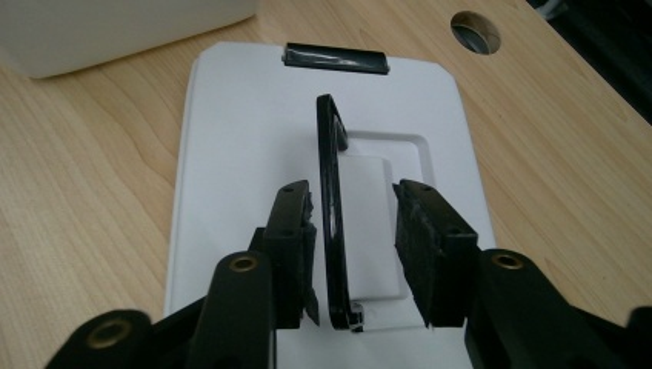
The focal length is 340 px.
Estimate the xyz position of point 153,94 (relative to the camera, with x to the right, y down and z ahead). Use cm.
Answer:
(-11.0, -5.7, 21.1)

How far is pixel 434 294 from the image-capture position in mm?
78

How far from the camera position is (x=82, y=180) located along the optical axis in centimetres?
18.4

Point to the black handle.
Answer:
(331, 231)

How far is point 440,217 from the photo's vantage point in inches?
3.20

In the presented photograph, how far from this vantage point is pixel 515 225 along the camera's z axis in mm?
233

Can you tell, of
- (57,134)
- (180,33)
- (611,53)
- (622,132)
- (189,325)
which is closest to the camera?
(189,325)

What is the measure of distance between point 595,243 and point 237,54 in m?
0.282

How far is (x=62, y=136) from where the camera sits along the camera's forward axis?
0.190 metres

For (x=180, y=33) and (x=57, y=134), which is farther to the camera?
(x=180, y=33)

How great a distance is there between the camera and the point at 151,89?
21.2 centimetres

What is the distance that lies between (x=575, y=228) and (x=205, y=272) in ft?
0.837

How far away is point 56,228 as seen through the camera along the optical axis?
17.3 cm

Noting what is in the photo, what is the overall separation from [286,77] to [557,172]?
21.9 cm

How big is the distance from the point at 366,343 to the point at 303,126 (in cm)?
11.9

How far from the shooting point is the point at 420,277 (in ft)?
0.280

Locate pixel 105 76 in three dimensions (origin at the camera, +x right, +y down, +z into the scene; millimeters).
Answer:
(-138, -68, 209)

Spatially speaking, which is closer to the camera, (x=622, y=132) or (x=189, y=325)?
(x=189, y=325)
